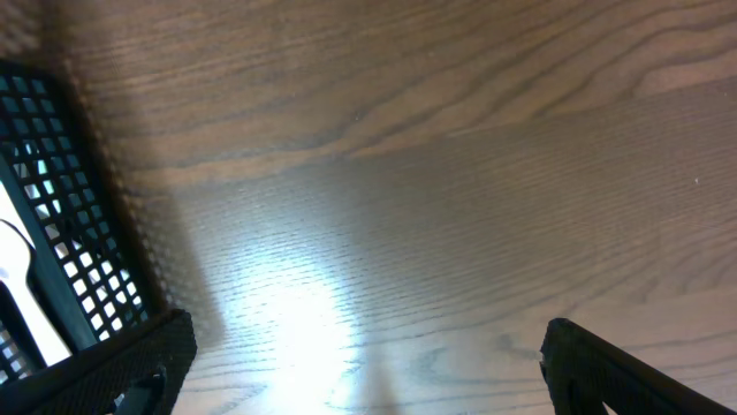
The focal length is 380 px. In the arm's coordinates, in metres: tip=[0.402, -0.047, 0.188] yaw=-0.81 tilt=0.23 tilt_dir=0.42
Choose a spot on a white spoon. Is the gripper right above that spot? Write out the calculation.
White spoon: pixel (19, 258)
Spot straight below the gripper: (346, 195)
Error right in the picture ≈ -0.249 m
Error up in the picture ≈ -0.045 m
Picture right, in the arm's axes = (cos(yaw), sin(yaw)) = (cos(-0.81), sin(-0.81)) = (0.689, -0.724)
Picture up, in the arm's axes = (-sin(yaw), cos(yaw)) = (0.724, 0.689)
Move = error right × picture right + error up × picture up = -0.249 × (0.689, -0.724) + (-0.045) × (0.724, 0.689) = (-0.204, 0.149) m
Target = tip + move = (0.402, -0.047) + (-0.204, 0.149) = (0.198, 0.102) m
Distance to move = √((-0.204)² + 0.149²) = 0.253 m
Lined up (within 0.02 m)? 0.253 ≥ 0.02, so no
